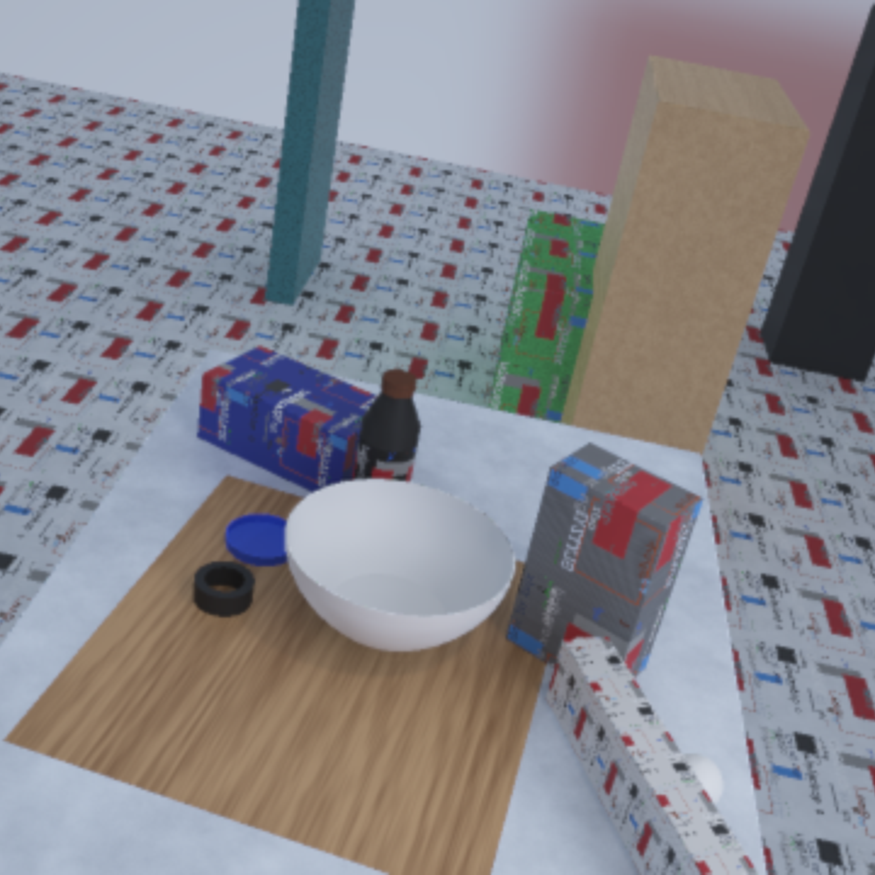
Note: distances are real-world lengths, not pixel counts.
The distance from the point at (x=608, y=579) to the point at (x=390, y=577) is 0.201 m.
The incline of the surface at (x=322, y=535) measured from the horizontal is 57 degrees.
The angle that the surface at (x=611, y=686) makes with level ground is 1 degree.
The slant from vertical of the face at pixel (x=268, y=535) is 88 degrees.
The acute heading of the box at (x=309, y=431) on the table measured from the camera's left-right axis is 29 degrees.
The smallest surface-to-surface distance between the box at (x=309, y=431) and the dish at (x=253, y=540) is 0.066 m.
